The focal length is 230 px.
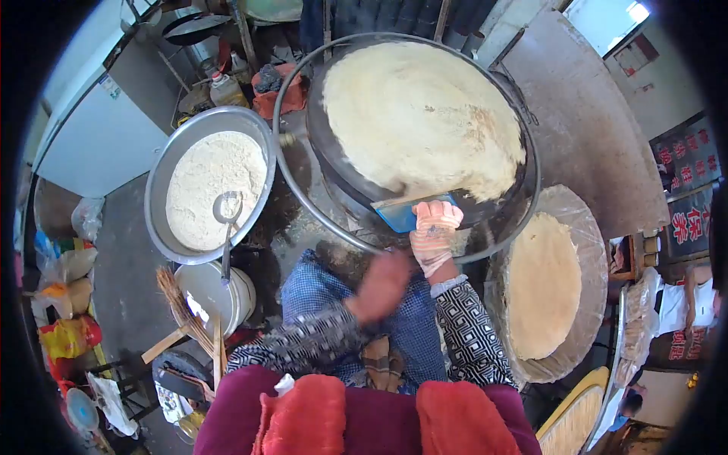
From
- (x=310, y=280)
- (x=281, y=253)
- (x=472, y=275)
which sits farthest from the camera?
(x=472, y=275)

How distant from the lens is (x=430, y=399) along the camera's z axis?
207mm

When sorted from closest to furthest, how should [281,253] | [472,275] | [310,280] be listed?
1. [310,280]
2. [281,253]
3. [472,275]

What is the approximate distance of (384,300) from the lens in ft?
1.39

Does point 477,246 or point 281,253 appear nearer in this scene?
point 281,253

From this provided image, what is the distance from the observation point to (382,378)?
36.0 centimetres

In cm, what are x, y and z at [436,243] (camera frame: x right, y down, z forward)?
(11.2, 1.2, 39.1)

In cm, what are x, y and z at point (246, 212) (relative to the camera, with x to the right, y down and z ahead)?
(-39.3, -7.5, 66.0)

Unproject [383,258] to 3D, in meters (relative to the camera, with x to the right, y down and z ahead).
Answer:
(0.025, 0.044, 0.468)

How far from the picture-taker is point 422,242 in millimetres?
395

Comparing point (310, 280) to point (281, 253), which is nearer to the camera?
point (310, 280)

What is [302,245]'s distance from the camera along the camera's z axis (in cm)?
96.1

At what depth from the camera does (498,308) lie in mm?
601

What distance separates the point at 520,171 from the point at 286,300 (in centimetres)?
71.2

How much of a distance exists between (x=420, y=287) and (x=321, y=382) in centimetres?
34.7

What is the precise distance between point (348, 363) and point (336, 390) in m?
0.26

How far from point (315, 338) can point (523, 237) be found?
802 mm

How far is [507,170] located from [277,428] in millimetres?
679

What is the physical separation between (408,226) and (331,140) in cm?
25.9

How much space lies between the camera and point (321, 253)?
0.97 metres

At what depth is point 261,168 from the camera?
71.9cm

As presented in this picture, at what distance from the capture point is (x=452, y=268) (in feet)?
1.34
